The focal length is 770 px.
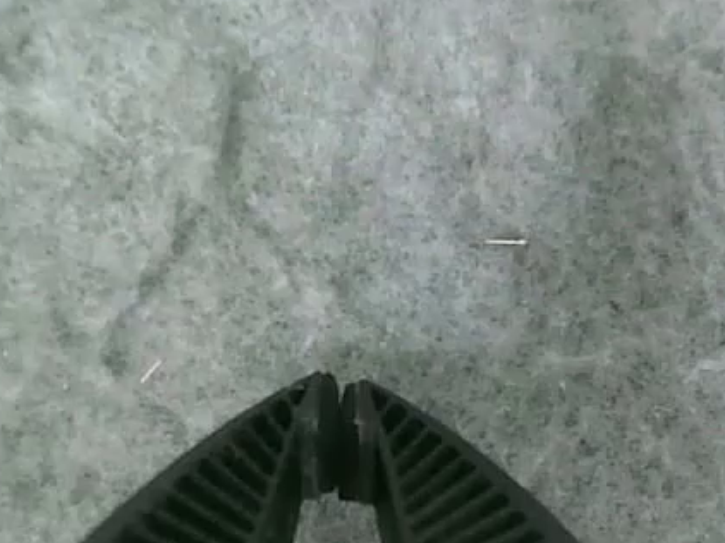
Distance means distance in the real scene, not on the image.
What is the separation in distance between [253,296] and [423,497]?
46 mm

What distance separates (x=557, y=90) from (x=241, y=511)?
0.091 m

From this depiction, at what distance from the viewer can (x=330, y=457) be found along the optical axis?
12.0 centimetres

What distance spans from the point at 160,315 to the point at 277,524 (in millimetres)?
42

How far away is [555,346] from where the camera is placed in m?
0.139

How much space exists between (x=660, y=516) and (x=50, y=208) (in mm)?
119

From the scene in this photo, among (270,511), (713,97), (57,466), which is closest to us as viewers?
(270,511)

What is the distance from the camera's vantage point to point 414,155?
0.443ft

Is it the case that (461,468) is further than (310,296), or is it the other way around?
(310,296)

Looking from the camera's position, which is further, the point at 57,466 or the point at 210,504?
the point at 57,466

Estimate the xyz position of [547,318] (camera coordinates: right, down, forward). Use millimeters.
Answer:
(33, 9, 139)

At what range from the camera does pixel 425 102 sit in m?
0.136

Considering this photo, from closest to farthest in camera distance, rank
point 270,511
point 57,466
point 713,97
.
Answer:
point 270,511 → point 57,466 → point 713,97

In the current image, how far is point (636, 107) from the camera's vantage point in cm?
14.3

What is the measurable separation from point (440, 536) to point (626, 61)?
9.5 centimetres

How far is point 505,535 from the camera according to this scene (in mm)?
93

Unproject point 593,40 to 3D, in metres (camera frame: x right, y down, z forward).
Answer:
(0.043, -0.043, 0.142)

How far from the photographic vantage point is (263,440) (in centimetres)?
11.4

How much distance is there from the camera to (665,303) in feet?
0.469

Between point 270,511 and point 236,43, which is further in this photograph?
point 236,43

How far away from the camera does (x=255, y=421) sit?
113 mm

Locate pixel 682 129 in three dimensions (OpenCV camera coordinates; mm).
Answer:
(61, -27, 144)

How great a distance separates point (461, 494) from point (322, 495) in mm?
26
